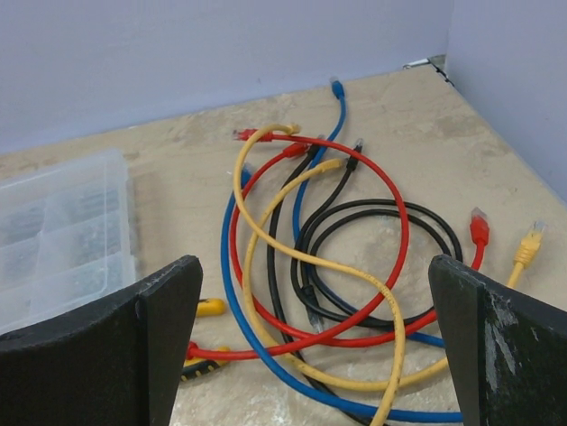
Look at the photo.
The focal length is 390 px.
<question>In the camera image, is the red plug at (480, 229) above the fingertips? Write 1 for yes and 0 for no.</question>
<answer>1.</answer>
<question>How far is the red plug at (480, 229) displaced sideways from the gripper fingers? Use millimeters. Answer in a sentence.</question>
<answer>The sideways correction needed to align the end effector with the red plug at (480, 229) is 130 millimeters right.</answer>
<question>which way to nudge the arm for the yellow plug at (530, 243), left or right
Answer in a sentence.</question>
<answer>Horizontally, the yellow plug at (530, 243) is offset from the gripper to the right.</answer>
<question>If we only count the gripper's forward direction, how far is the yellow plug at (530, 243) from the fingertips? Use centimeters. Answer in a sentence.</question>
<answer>Projected onto the approach axis, the distance from the fingertips to the yellow plug at (530, 243) comes to 10.1 centimeters.</answer>
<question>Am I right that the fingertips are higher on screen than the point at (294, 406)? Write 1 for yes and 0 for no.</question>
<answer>1.</answer>
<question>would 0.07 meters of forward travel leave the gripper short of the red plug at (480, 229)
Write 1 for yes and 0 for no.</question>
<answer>1</answer>
